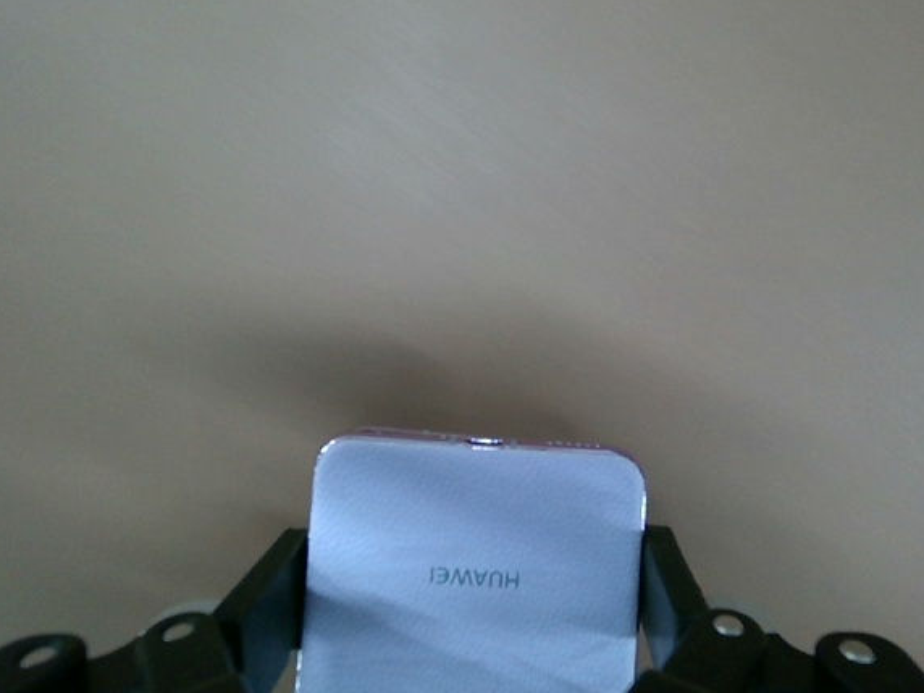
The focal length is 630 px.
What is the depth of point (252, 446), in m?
0.20
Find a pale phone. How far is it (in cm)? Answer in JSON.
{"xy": [472, 564], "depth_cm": 13.3}
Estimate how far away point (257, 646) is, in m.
0.12
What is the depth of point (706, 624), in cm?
10.9
